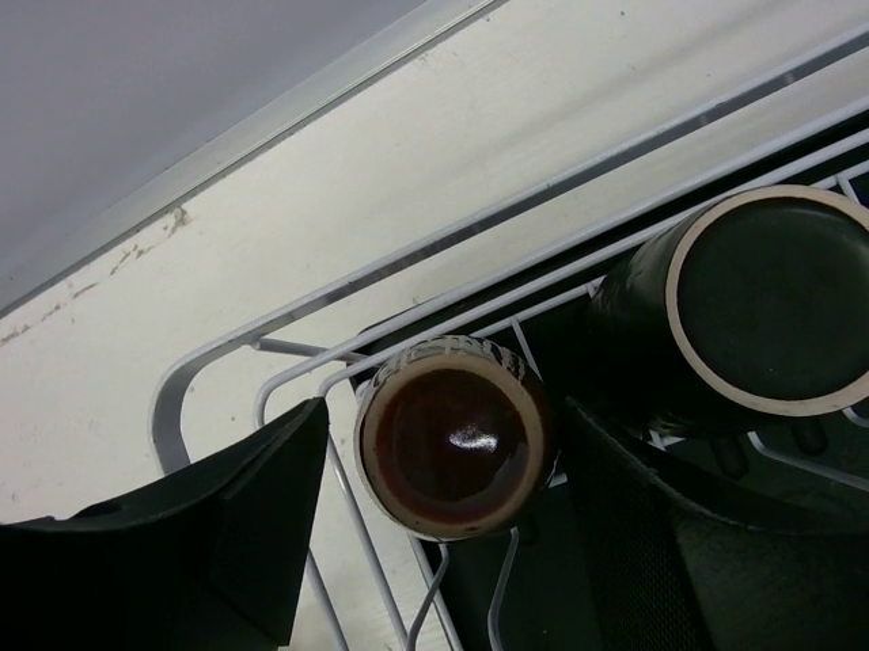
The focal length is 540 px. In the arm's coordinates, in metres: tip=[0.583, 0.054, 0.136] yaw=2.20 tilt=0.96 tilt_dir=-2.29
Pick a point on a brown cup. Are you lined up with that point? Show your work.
Brown cup: at (454, 436)
Spot straight below the gripper: (440, 398)
Offset right in the image ≈ 0.009 m
Offset up in the image ≈ -0.008 m
Image right, in the arm's axes = (cos(yaw), sin(yaw)) = (cos(2.20), sin(2.20)) = (-0.589, 0.808)
Image up, in the arm's axes = (-sin(yaw), cos(yaw)) = (-0.808, -0.589)
Move = offset right * image right + offset up * image up = 0.009 * (-0.589, 0.808) + (-0.008) * (-0.808, -0.589) = (0.001, 0.012) m
New position = tip + move = (0.583, 0.054) + (0.001, 0.012) = (0.584, 0.066) m
Length of the move = sqrt(0.001^2 + 0.012^2) = 0.012 m
Lined up (within 0.02 m)? 0.012 < 0.02, so yes
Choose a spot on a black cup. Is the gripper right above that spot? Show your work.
Black cup: at (754, 300)
Spot straight below the gripper: (440, 398)
Offset right in the image ≈ 0.076 m
Offset up in the image ≈ 0.024 m
Image right, in the arm's axes = (cos(yaw), sin(yaw)) = (cos(2.20), sin(2.20)) = (-0.589, 0.808)
Image up, in the arm's axes = (-sin(yaw), cos(yaw)) = (-0.808, -0.589)
Move = offset right * image right + offset up * image up = 0.076 * (-0.589, 0.808) + 0.024 * (-0.808, -0.589) = (-0.064, 0.047) m
New position = tip + move = (0.583, 0.054) + (-0.064, 0.047) = (0.519, 0.101) m
Length of the move = sqrt((-0.064)^2 + 0.047^2) = 0.079 m
Lined up (within 0.02 m)? 0.079 >= 0.02, so no
